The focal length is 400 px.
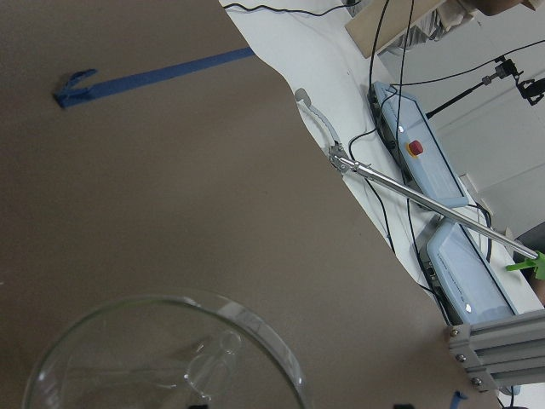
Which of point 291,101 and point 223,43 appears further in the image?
point 291,101

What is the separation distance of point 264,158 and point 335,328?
0.152 meters

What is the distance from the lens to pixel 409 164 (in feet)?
2.563

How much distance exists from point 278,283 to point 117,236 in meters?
0.121

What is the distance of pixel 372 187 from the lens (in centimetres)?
68.4

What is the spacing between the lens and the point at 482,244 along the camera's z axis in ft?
3.006

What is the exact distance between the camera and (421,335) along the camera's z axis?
0.395 meters

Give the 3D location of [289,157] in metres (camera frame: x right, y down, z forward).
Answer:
(0.016, -0.046, 0.371)

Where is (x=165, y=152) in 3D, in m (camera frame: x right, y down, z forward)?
(-0.073, -0.037, 0.271)

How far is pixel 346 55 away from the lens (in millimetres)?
879

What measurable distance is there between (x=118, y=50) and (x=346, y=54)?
2.300 feet

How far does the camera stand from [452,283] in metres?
0.668

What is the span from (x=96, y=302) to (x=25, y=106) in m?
0.115

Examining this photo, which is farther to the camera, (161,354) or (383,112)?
(383,112)

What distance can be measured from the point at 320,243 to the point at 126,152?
7.01 inches

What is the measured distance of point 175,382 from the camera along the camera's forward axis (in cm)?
21.0

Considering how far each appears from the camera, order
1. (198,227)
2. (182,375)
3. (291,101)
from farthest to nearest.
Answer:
(291,101) > (198,227) > (182,375)

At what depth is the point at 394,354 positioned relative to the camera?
35.3 centimetres

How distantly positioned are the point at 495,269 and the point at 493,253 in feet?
0.193

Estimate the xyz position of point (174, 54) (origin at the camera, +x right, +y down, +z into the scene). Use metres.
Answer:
(-0.080, -0.122, 0.319)

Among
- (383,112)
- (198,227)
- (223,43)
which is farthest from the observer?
(383,112)

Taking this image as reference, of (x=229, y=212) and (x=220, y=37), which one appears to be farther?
(x=220, y=37)

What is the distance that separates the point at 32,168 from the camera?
206mm
